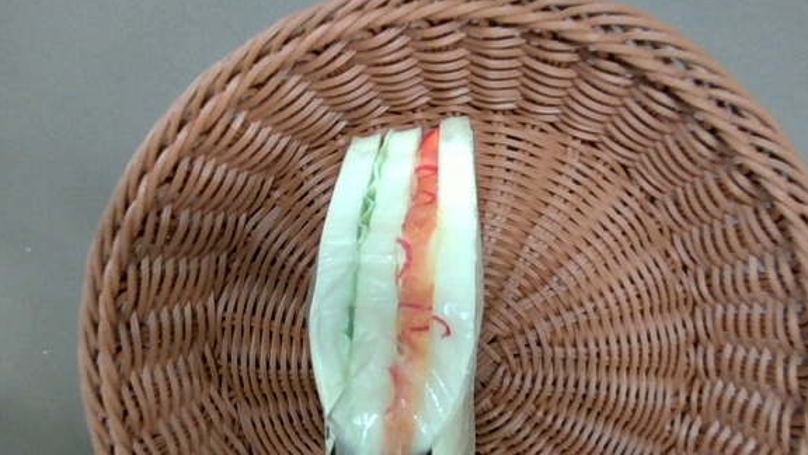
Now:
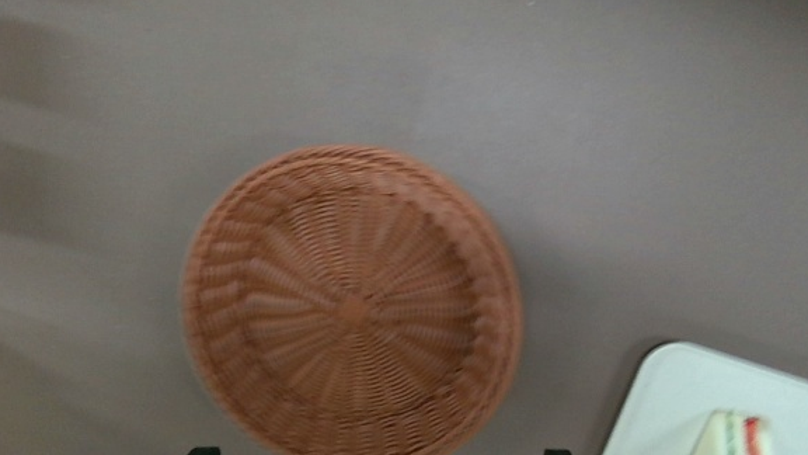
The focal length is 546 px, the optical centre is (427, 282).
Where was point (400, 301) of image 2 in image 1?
[544, 358]
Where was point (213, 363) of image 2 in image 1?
[130, 417]
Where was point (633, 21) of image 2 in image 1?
out of view
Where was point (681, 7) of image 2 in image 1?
out of view
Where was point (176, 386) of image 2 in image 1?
[37, 433]
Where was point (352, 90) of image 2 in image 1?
out of view
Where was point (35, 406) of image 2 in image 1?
out of view
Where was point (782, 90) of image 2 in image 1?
out of view
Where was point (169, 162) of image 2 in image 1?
out of view
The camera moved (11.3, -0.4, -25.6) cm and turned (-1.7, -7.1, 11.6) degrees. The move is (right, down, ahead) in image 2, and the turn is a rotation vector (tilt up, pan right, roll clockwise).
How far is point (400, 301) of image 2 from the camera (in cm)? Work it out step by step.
Match in image 1: (544, 358)
Lens distortion: small
With the camera's turn undone = (544, 358) rotated by (1.7, 7.1, -11.6) degrees = (628, 311)
Shift in x = 628 − 400 = 228 px
Pixels from centre = 628 − 427 = 201 px
Depth = (focal length × move right − pixels from centre × move ahead) ÷ shift = (546 × 11.3 − 201 × (-25.6)) ÷ 228 = (6169.8 − (-5145.6)) ÷ 228 = 11315.4 ÷ 228 = 49.6 cm
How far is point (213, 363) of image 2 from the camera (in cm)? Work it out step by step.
Match in image 1: (130, 417)
Lens distortion: small
With the camera's turn undone = (130, 417) rotated by (1.7, 7.1, -11.6) degrees = (243, 440)
Shift in y = 440 − 363 = 77 px
Pixels from centre = 440 − 282 = 158 px
Depth = (focal length × move down − pixels from centre × move ahead) ÷ shift = (546 × (-0.4) − 158 × (-25.6)) ÷ 77 = (-218.4 − (-4044.8)) ÷ 77 = 3826.4 ÷ 77 = 49.7 cm
